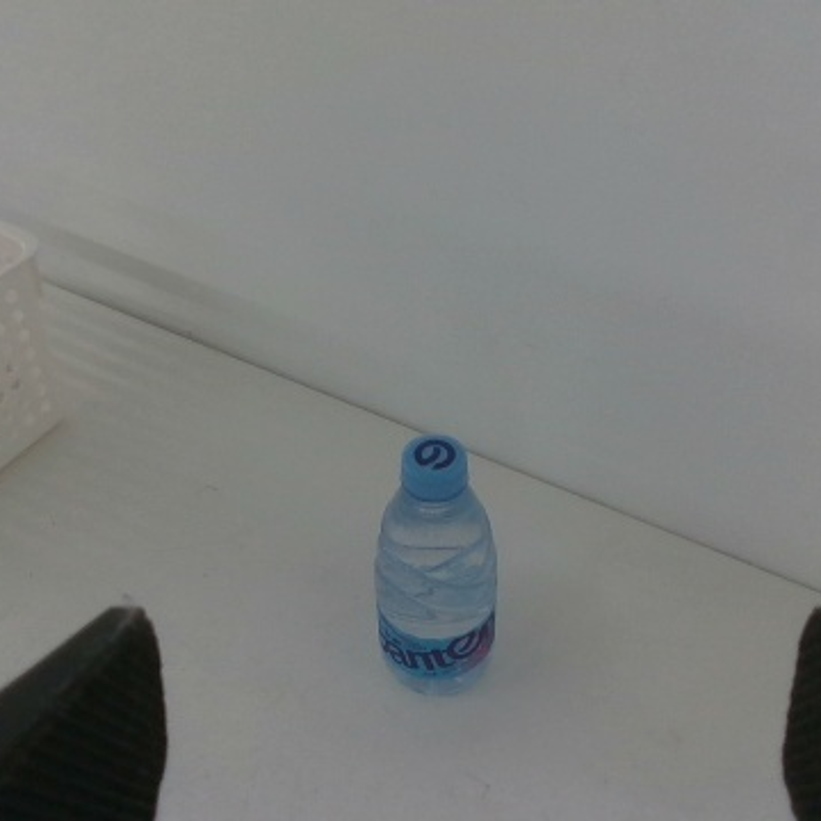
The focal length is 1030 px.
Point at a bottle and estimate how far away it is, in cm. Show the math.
Pixel: (434, 543)
Edges: (377, 564), (496, 564)
Apparent span = 496 - 377 = 119 px
Real span ~ 6.0 cm
Depth = focal length * real span / apparent span = 1030 * 6.0 / 119 = 51.9 cm
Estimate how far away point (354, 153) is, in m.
0.597
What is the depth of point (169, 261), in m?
0.756
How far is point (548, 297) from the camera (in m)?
0.594
